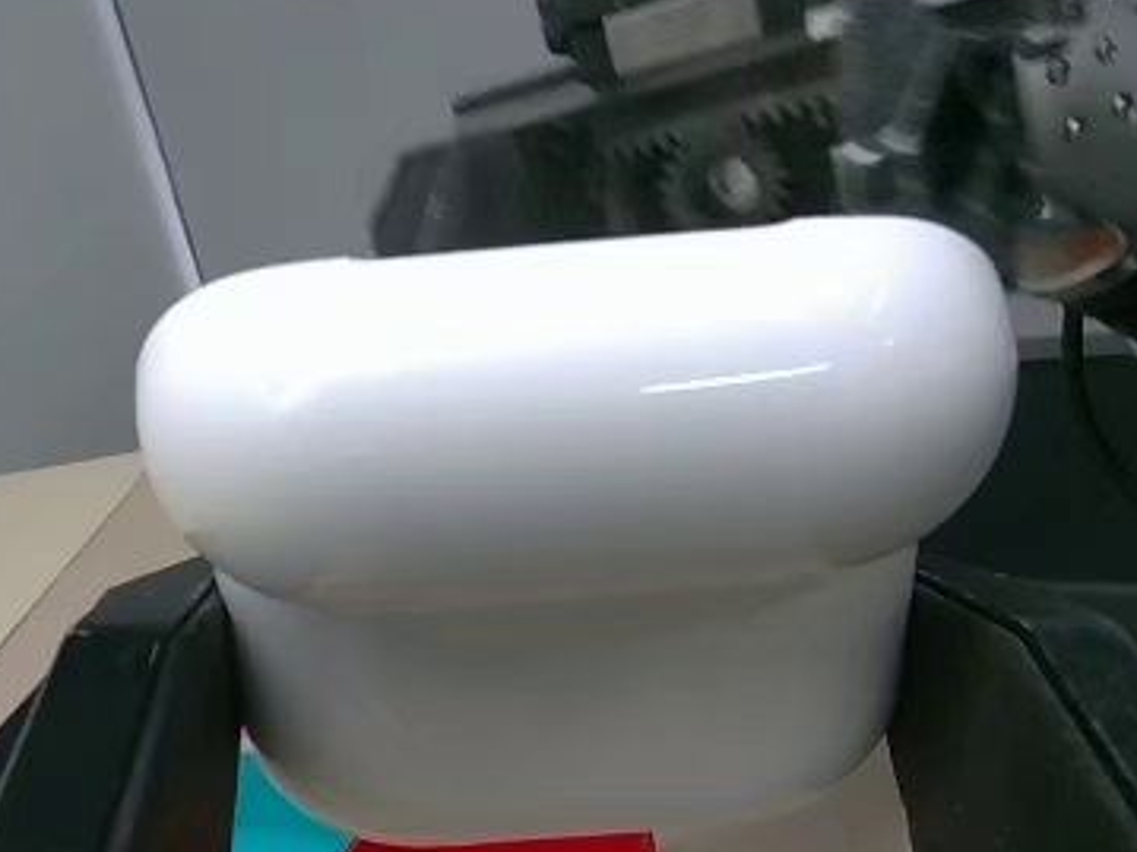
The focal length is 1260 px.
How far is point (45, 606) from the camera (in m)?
0.580
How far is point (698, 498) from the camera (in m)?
0.072
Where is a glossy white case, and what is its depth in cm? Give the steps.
Location: (558, 521)
Edges: (215, 568), (957, 505)
Span in the image = √((957 - 215)² + (568 - 505)²) = 745 px
Real span ≈ 4.5 cm
Distance = focal length · real span / span in the image = 1260 · 4.5 / 745 = 7.6 cm
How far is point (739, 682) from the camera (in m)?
0.088
